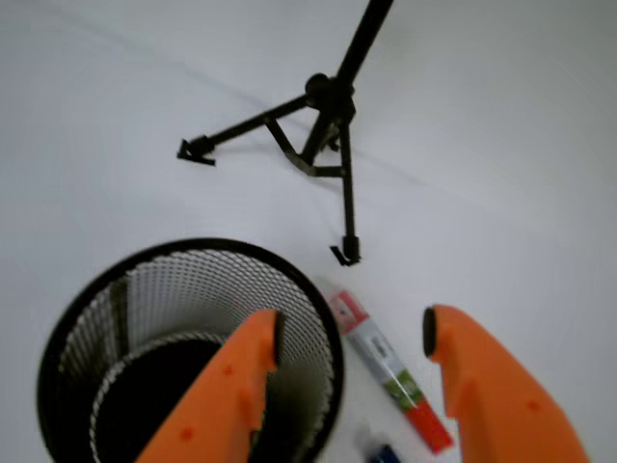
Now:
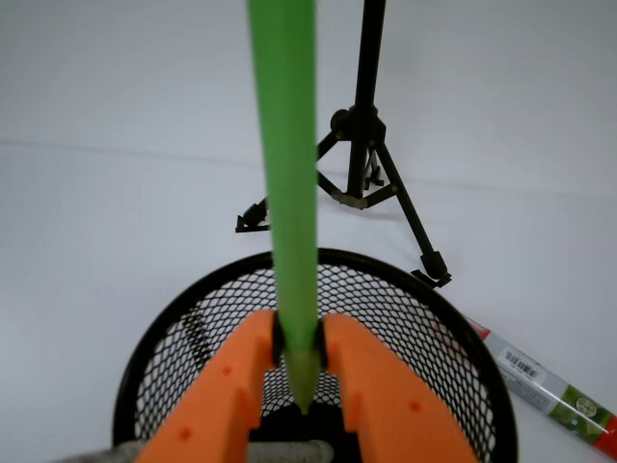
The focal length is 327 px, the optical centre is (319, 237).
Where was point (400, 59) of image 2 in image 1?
[396, 37]
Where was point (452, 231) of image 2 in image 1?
[377, 217]
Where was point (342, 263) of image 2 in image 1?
[270, 263]
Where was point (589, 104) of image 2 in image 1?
[528, 149]
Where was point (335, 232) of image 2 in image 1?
[276, 186]
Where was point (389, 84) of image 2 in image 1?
[377, 57]
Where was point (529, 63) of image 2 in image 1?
[500, 93]
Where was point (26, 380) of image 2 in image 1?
out of view
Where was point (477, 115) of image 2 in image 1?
[439, 121]
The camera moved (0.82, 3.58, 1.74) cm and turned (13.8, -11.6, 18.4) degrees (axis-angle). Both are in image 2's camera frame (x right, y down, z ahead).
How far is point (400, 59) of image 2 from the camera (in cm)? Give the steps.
Match in image 1: (396, 37)
Lens distortion: small
With the camera's turn undone = (396, 37) rotated by (-13.8, 11.6, -18.4) degrees = (403, 103)
Parallax in y = 103 − 59 = 44 px
Pixels from centre = 103 − 237 = -134 px
Depth = (focal length × move down − pixels from centre × move ahead) / parallax = (327 × 3.58 − (-134) × 1.74) / 44 = (1170.66 − (-233.16)) / 44 = 1403.82 / 44 = 31.9 cm
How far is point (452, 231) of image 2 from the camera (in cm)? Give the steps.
Match in image 1: (377, 217)
Lens distortion: small
With the camera's turn undone = (377, 217) rotated by (-13.8, 11.6, -18.4) degrees = (452, 267)
Parallax in y = 267 − 231 = 36 px
Pixels from centre = 267 − 237 = 30 px
Depth = (focal length × move down − pixels from centre × move ahead) / parallax = (327 × 3.58 − 30 × 1.74) / 36 = (1170.66 − 52.2) / 36 = 1118.46 / 36 = 31.1 cm
